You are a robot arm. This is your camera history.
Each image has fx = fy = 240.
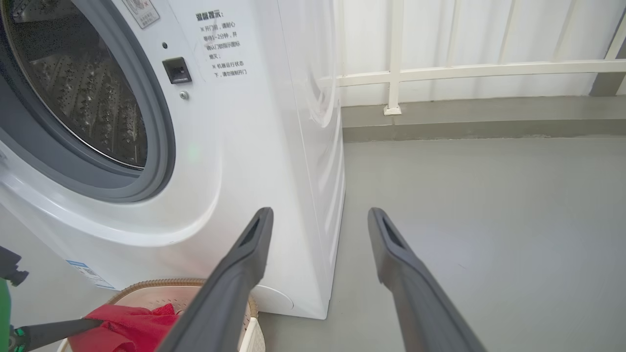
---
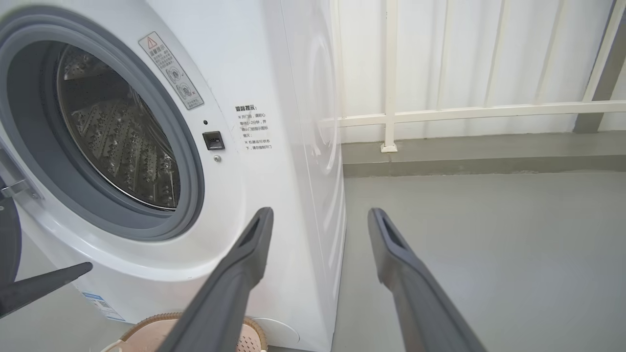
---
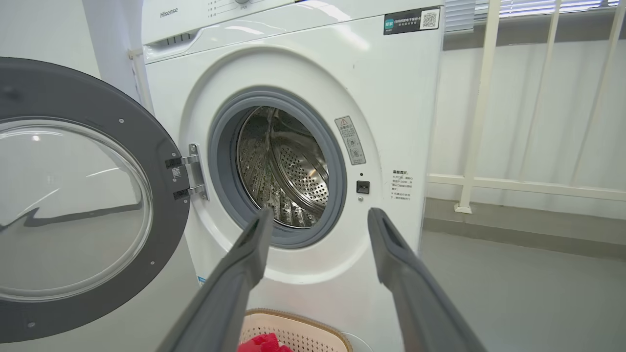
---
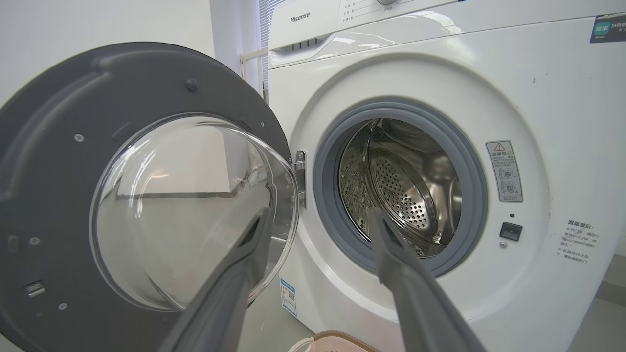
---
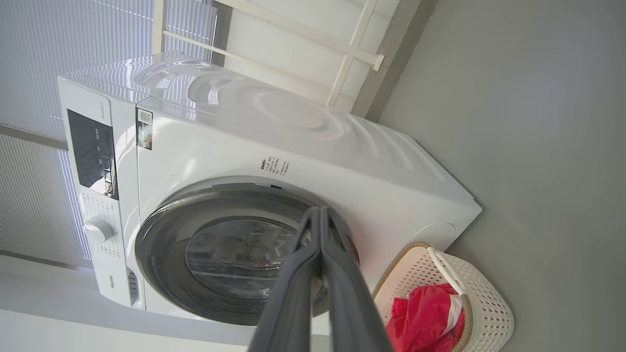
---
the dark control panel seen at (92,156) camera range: 415 millimetres.
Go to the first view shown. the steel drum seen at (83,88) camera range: 541 millimetres.
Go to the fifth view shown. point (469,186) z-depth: 611 millimetres.
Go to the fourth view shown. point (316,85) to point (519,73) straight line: 329 millimetres.
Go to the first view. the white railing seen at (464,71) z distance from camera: 967 millimetres.
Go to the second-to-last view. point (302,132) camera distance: 557 millimetres.
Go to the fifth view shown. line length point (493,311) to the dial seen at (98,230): 776 millimetres.
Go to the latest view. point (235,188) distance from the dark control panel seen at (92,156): 255 millimetres.
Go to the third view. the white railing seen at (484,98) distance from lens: 1003 millimetres.
